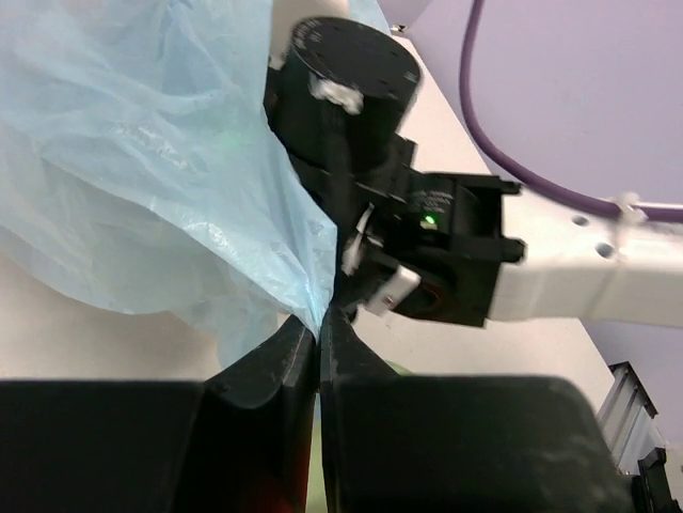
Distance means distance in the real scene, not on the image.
Distance (the spot at [653, 144], the spot at [448, 102]):
33.7cm
the spot at [553, 169] distance to camera:
69.8cm
distance from the spot at [503, 220] to the spot at [553, 169]:
58.3cm
est. distance the spot at [654, 273] to the spot at [377, 81]:
15.2cm
depth at the spot at [441, 320]:
22.8cm
